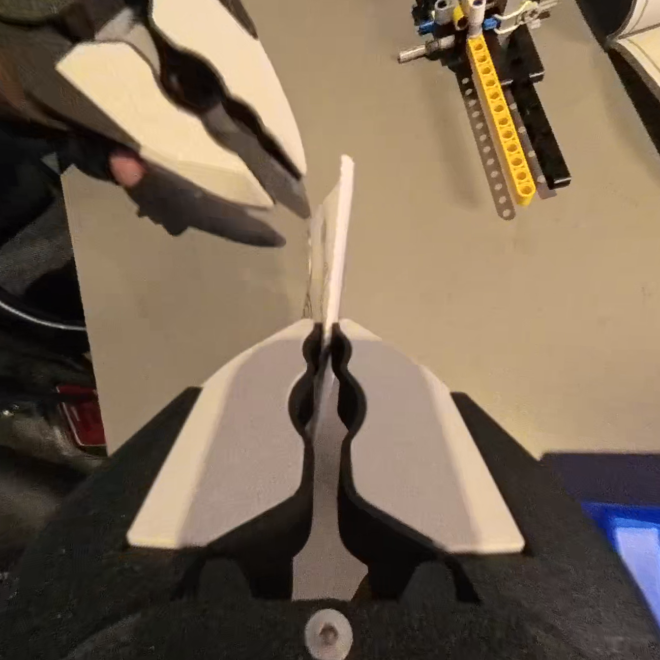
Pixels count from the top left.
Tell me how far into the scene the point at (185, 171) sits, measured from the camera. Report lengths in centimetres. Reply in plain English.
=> The camera sees the point at (185, 171) at a depth of 17.2 cm.
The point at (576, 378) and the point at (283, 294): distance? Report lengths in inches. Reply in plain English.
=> The estimated distance from the point at (283, 294) to the point at (576, 378) is 5.9 in.
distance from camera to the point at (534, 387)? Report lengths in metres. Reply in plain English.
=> The estimated depth of the point at (534, 387) from the camera is 0.191 m.
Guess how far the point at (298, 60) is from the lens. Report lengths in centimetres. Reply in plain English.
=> The depth of the point at (298, 60) is 27.3 cm.
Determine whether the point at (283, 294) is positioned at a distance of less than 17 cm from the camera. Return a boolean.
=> false
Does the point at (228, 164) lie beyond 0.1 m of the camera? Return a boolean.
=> true
